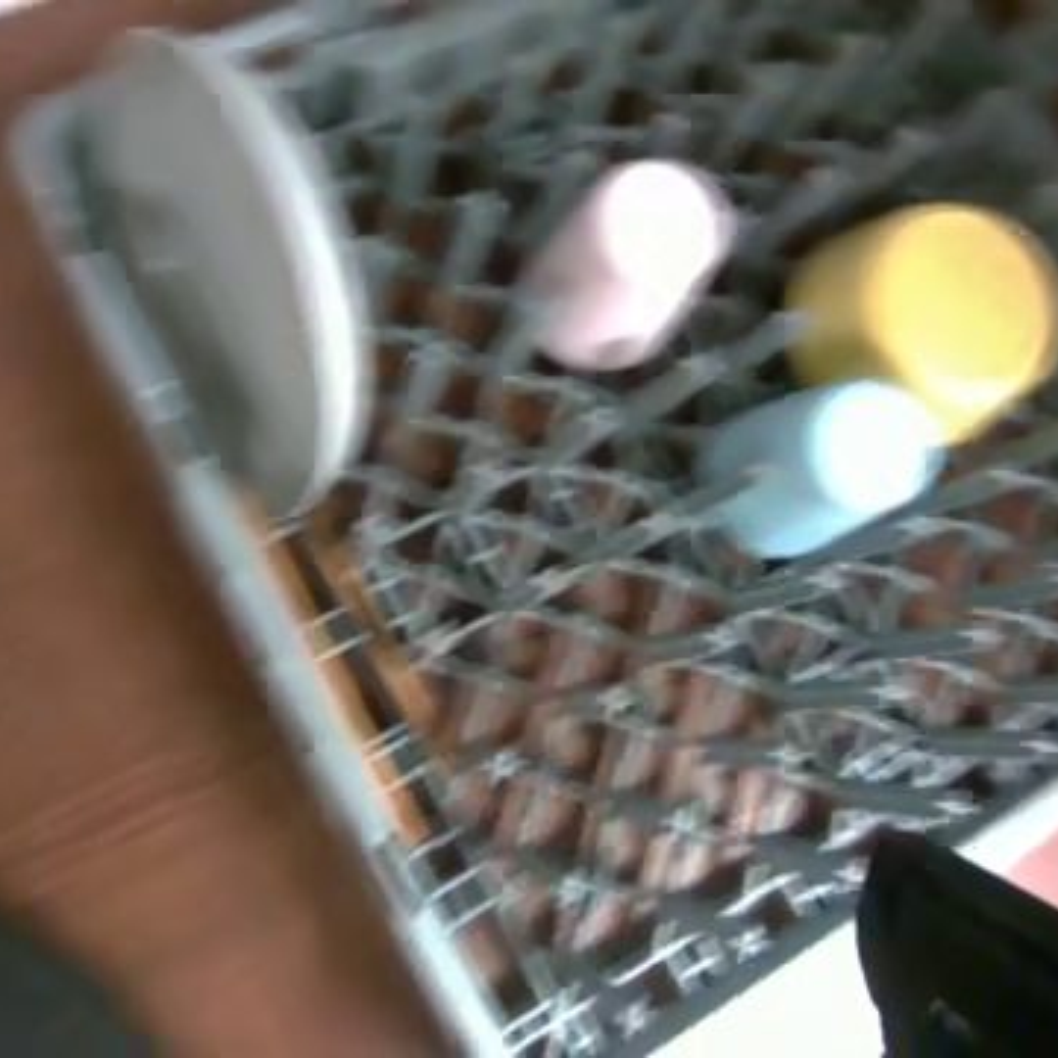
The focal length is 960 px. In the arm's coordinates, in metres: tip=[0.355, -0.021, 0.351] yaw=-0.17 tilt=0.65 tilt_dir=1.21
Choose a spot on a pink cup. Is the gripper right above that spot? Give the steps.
Pink cup: at (627, 251)
Spot straight below the gripper: (292, 757)
Error right in the picture: about 0.131 m
Error up in the picture: about 0.209 m
Picture right, in the arm's axes = (cos(yaw), sin(yaw)) = (cos(-0.17), sin(-0.17)) = (0.986, -0.169)
Picture up, in the arm's axes = (-sin(yaw), cos(yaw)) = (0.169, 0.986)
Move = error right * picture right + error up * picture up = 0.131 * (0.986, -0.169) + 0.209 * (0.169, 0.986) = (0.164, 0.184) m
New position = tip + move = (0.355, -0.021) + (0.164, 0.184) = (0.519, 0.163) m
Distance to move = sqrt(0.164^2 + 0.184^2) = 0.246 m
Lined up (within 0.02 m)? 0.246 >= 0.02, so no
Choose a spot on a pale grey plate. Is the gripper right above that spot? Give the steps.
Pale grey plate: at (204, 280)
Spot straight below the gripper: (292, 757)
Error right in the picture: about -0.045 m
Error up in the picture: about 0.194 m
Picture right, in the arm's axes = (cos(yaw), sin(yaw)) = (cos(-0.17), sin(-0.17)) = (0.986, -0.169)
Picture up, in the arm's axes = (-sin(yaw), cos(yaw)) = (0.169, 0.986)
Move = error right * picture right + error up * picture up = -0.045 * (0.986, -0.169) + 0.194 * (0.169, 0.986) = (-0.012, 0.199) m
New position = tip + move = (0.355, -0.021) + (-0.012, 0.199) = (0.343, 0.178) m
Distance to move = sqrt((-0.012)^2 + 0.199^2) = 0.199 m
Lined up (within 0.02 m)? 0.199 >= 0.02, so no
